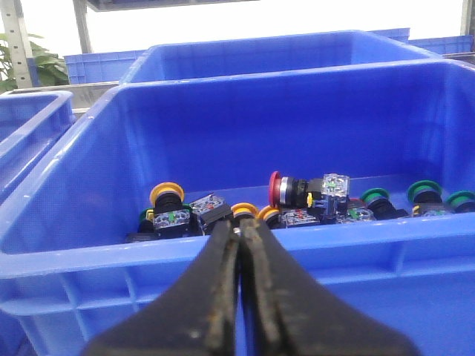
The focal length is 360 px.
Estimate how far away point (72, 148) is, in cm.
29.1
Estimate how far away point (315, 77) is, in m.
0.45
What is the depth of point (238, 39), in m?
0.74
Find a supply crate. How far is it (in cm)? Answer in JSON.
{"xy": [185, 61], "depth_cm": 74.9}
